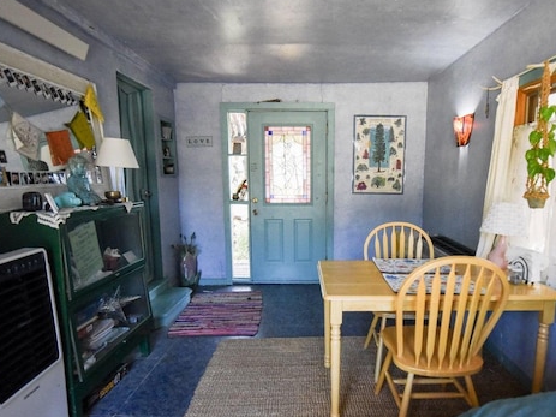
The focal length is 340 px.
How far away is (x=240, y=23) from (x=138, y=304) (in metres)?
2.13

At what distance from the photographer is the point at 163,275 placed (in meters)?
3.66

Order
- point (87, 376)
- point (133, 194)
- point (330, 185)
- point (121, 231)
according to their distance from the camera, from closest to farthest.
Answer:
1. point (87, 376)
2. point (121, 231)
3. point (133, 194)
4. point (330, 185)

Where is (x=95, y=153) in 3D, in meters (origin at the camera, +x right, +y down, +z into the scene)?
(-1.21, -0.36, 2.45)

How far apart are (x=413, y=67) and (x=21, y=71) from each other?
303 centimetres

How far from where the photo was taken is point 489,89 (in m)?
2.30

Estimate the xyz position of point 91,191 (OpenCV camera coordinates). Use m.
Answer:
(-1.12, -0.10, 2.21)

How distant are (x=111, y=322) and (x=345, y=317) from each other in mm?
1905

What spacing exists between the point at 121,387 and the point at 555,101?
3.12m

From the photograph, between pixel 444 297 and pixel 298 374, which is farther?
pixel 298 374

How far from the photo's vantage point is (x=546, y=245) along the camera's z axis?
5.73 feet

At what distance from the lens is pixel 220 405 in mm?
1933

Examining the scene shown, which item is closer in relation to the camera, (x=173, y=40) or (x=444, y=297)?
(x=444, y=297)

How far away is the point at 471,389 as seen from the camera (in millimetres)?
1603

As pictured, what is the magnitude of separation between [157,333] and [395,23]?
9.80 feet

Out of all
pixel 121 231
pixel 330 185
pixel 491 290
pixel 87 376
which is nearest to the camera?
pixel 491 290

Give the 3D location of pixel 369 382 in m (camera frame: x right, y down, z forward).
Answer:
(0.58, 1.09, 2.06)

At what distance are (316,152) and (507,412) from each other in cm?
343

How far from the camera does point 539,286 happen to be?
157 centimetres

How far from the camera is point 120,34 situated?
2692 mm

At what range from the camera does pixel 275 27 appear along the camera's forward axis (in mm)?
2460

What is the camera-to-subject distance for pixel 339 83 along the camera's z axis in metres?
3.89

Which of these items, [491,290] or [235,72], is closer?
[491,290]
